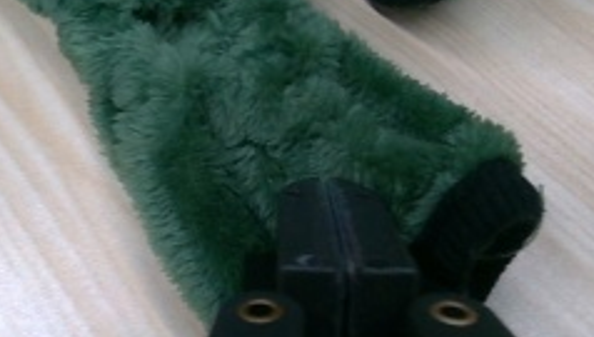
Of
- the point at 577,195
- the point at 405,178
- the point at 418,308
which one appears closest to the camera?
the point at 418,308

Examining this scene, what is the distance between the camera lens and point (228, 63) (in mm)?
104

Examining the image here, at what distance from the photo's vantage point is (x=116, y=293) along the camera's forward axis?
0.112 meters

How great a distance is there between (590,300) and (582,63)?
2.32 inches

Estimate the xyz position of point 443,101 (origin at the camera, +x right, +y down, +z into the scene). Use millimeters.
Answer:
(25, -12, 96)

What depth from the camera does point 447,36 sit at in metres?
0.140

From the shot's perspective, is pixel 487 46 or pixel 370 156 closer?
pixel 370 156

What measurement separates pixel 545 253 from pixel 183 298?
0.248 feet

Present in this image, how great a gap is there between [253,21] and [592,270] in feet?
0.285

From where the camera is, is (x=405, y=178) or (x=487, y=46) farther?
(x=487, y=46)

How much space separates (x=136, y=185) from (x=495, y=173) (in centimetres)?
6.2

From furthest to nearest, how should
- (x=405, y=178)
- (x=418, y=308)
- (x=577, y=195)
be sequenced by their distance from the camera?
(x=577, y=195)
(x=405, y=178)
(x=418, y=308)

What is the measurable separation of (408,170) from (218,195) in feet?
0.109

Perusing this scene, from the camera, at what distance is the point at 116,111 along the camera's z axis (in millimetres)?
105

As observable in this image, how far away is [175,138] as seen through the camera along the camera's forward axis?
98mm

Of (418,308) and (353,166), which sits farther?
(353,166)

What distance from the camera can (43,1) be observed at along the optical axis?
0.116 m

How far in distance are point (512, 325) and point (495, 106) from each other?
5.1cm

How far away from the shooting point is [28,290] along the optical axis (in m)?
0.113

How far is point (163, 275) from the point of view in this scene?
104mm

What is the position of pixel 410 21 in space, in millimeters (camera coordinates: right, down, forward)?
(29, -38, 143)

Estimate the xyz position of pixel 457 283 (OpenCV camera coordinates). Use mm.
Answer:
(24, 18, 84)

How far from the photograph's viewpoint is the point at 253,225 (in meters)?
0.094
